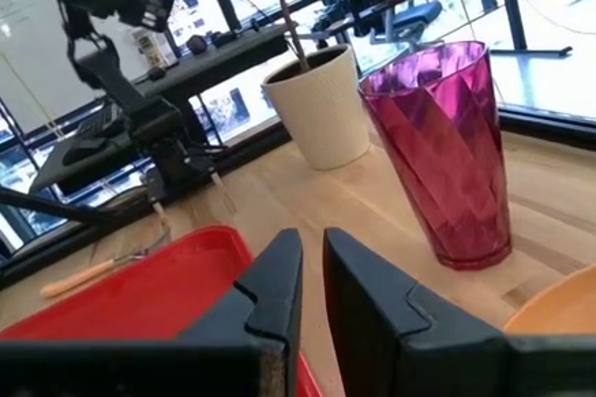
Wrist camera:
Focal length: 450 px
1. Ignore everything else; how wide is the cup in centimeters?
Maybe 7.3 centimeters.
2. Figure out the length of the cup. Report lengths in centimeters.
close to 17.1 centimeters
